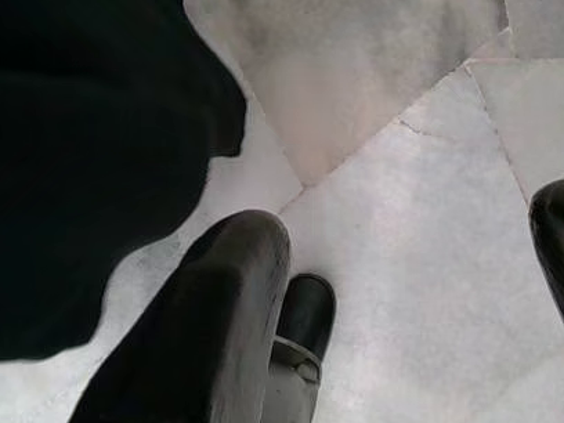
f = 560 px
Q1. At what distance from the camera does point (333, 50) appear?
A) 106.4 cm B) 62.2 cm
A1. B

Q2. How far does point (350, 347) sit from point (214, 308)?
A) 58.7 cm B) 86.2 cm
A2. A

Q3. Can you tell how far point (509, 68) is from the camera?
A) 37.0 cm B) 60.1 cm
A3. B

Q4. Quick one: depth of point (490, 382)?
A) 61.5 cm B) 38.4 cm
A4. A

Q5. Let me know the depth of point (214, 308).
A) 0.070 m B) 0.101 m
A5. A

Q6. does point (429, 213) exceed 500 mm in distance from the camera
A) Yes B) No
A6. A

